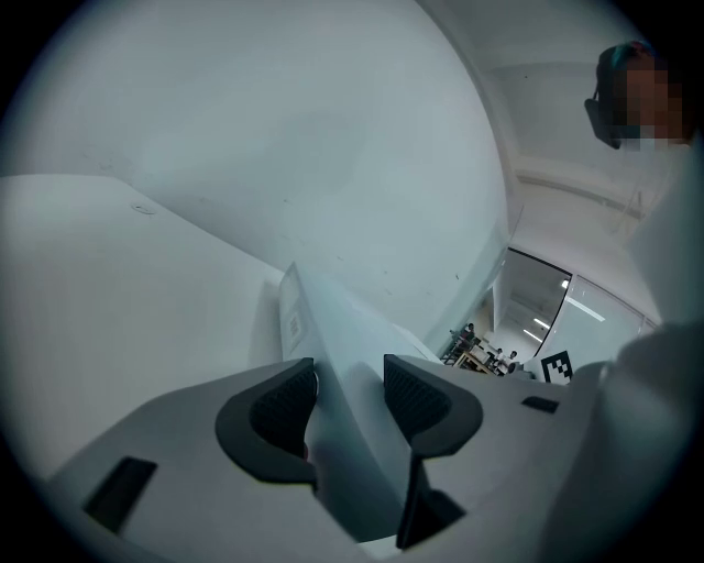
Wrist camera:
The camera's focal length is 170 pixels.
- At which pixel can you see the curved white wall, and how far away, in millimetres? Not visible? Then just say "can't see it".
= 275,132, 378 millimeters
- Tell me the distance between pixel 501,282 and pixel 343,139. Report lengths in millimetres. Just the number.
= 3121
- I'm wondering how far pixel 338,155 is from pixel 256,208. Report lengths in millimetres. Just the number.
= 323
